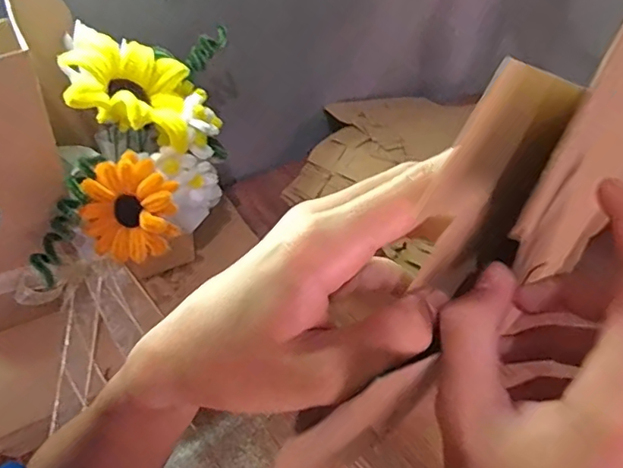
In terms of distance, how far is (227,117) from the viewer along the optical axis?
2.062 ft

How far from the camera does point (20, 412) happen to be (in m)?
0.399

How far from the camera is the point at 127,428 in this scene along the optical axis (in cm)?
23.4

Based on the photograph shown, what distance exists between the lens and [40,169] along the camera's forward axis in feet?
1.153

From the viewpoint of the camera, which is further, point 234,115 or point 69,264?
point 234,115

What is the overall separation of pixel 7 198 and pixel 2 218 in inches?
0.62

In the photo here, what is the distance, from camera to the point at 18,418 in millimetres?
398

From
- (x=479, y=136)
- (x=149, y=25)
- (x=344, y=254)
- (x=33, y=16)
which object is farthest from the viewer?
(x=149, y=25)

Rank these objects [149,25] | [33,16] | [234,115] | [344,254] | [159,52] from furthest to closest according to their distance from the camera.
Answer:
1. [234,115]
2. [149,25]
3. [159,52]
4. [33,16]
5. [344,254]

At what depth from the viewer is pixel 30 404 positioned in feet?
1.323

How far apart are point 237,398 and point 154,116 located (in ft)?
0.805

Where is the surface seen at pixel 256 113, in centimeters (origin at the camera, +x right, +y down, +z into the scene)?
(-7.0, -15.2, 66.1)

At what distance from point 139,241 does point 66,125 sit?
173 millimetres

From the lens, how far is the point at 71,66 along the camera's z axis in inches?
14.64

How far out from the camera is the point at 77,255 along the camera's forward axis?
0.416m

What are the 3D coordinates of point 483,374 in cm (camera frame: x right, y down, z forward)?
(5.6, 4.6, 17.1)

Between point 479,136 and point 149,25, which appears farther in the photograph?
point 149,25

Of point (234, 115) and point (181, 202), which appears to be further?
point (234, 115)

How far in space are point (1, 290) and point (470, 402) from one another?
36.9 cm

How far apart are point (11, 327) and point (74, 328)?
5.6cm

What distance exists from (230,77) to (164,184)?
0.274 meters

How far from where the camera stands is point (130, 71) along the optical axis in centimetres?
39.1

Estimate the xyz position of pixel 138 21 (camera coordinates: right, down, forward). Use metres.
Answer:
(-0.161, -0.197, 0.486)
